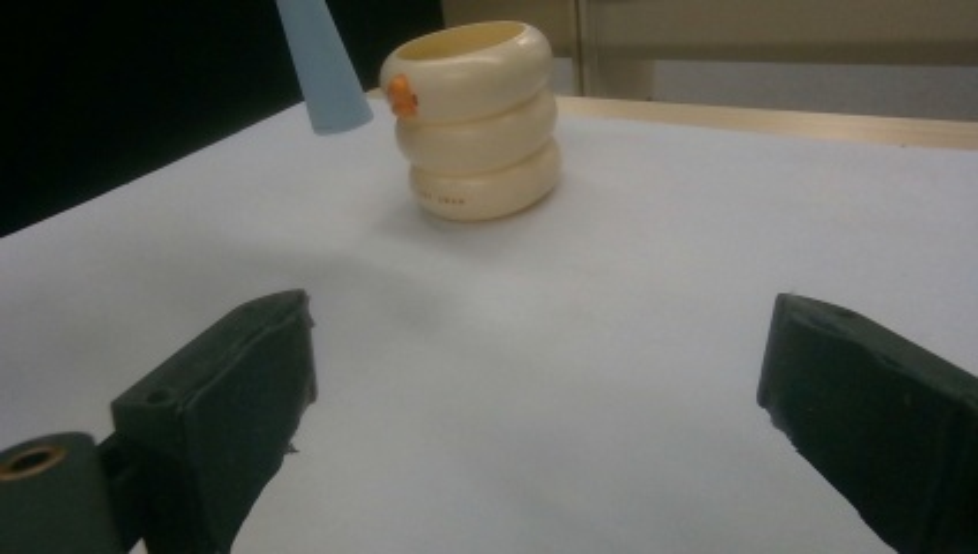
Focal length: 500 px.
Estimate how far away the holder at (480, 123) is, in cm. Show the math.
Actual size ~ 9.9 cm
Edge pixels: (394, 132), (556, 112)
Size in pixels = sqrt((556 - 394)**2 + (132 - 112)**2) = 163 px
Distance from the camera = focal length * actual size / size in pixels = 500 * 9.9 / 163 = 30.4 cm
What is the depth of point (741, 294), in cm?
23.4
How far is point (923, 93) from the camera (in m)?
1.410
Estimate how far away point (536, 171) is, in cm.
30.8
